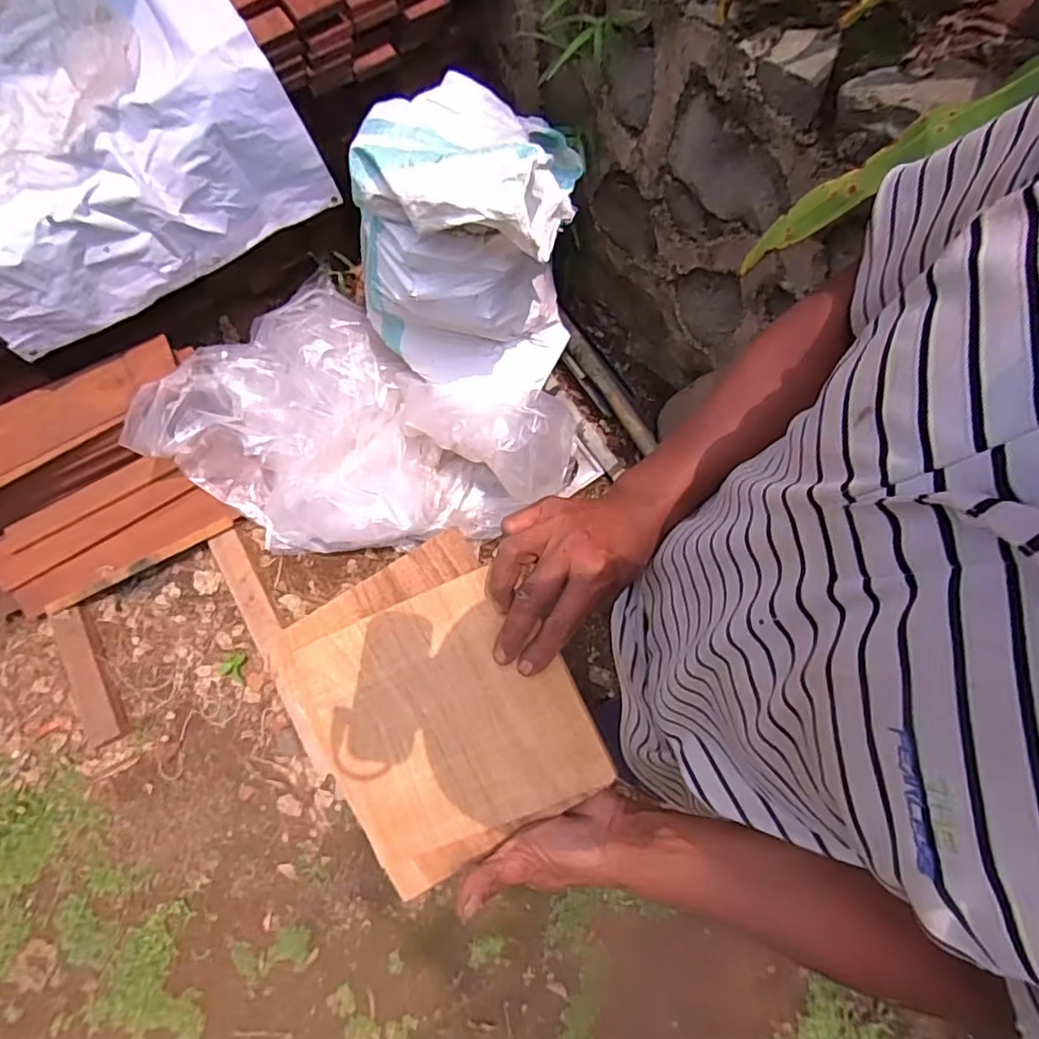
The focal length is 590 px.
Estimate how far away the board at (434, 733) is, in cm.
43.7
